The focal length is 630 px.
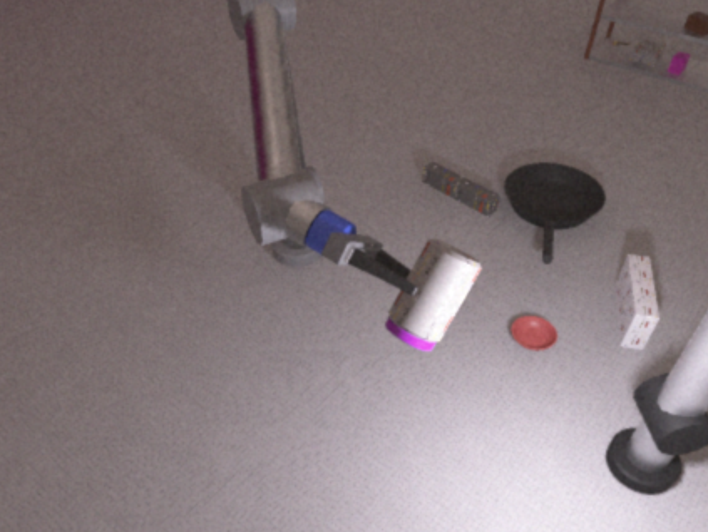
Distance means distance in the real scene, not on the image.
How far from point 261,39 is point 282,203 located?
0.347 m

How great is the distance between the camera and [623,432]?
108.9cm

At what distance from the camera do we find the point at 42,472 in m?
1.052

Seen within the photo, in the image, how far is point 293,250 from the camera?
1.431m

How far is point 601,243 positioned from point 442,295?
0.798 metres

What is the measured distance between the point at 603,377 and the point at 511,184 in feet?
1.946

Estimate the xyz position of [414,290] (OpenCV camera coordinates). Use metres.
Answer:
(0.081, 0.034, 0.860)

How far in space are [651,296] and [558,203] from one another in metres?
0.429

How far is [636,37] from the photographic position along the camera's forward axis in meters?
2.312

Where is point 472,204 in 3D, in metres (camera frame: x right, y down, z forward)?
(0.293, -0.150, 1.591)

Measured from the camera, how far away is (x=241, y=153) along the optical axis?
1.784 metres

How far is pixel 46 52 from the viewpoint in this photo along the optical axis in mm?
2259

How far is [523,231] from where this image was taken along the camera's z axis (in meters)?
1.536

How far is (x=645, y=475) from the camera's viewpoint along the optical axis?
1.029 m
